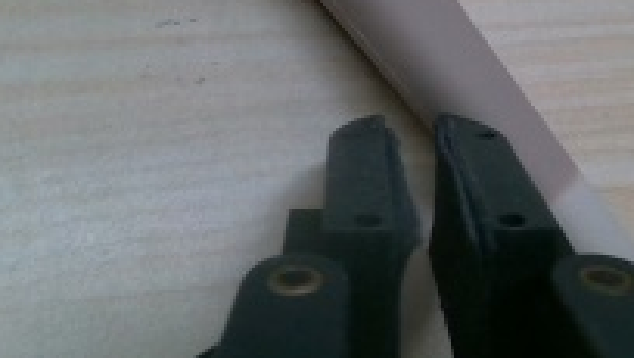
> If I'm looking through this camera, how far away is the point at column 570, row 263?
2.7 inches
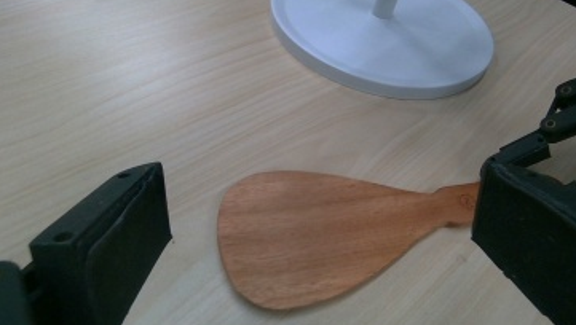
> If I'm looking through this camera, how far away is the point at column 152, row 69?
9.8 inches
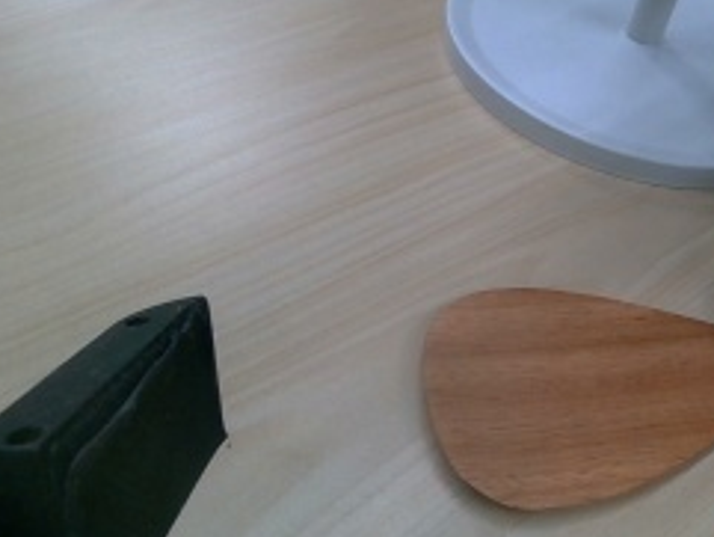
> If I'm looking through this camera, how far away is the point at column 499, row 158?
10.6 inches
